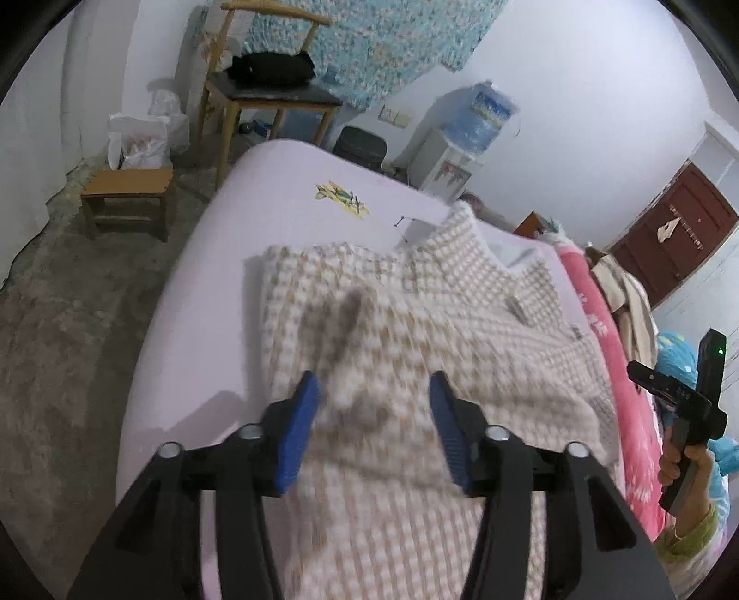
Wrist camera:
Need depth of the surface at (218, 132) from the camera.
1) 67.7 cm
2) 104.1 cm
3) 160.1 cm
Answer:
2) 104.1 cm
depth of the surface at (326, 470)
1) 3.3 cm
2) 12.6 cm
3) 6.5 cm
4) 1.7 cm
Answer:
2) 12.6 cm
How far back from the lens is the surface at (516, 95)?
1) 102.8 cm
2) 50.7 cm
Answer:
1) 102.8 cm
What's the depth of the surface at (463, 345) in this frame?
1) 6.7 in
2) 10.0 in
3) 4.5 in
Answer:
1) 6.7 in
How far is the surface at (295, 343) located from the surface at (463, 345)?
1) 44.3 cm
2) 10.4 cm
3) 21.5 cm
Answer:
2) 10.4 cm
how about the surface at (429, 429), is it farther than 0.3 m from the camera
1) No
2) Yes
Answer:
1) No
